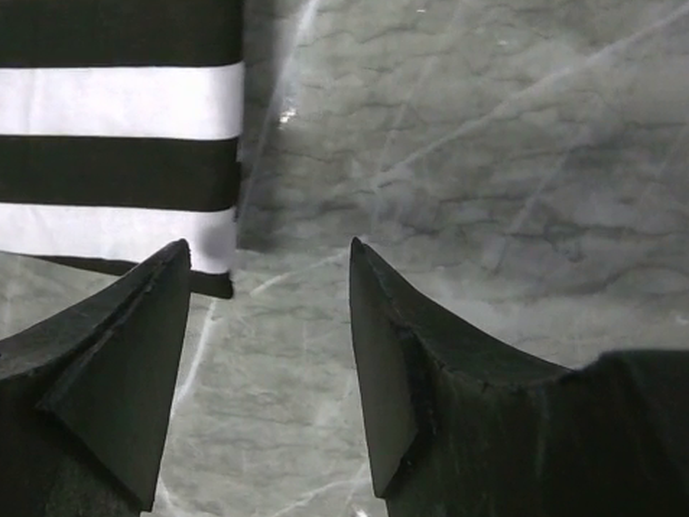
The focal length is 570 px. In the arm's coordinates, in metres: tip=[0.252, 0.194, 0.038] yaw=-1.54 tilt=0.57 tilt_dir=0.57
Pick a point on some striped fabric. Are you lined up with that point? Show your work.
Striped fabric: pixel (31, 70)
Going straight down, the gripper lands at: (299, 213)
Offset right in the image ≈ -0.074 m
Offset up in the image ≈ 0.044 m
Image right, in the arm's axes = (cos(yaw), sin(yaw)) = (cos(-1.54), sin(-1.54)) = (0.031, -1.000)
Image up, in the arm's axes = (-sin(yaw), cos(yaw)) = (1.000, 0.031)
Move = offset right × image right + offset up × image up = -0.074 × (0.031, -1.000) + 0.044 × (1.000, 0.031) = (0.042, 0.075) m
New position = tip + move = (0.252, 0.194) + (0.042, 0.075) = (0.294, 0.269) m
Distance to move = √(0.042² + 0.075²) = 0.086 m
Lined up (within 0.02 m)? 0.086 ≥ 0.02, so no
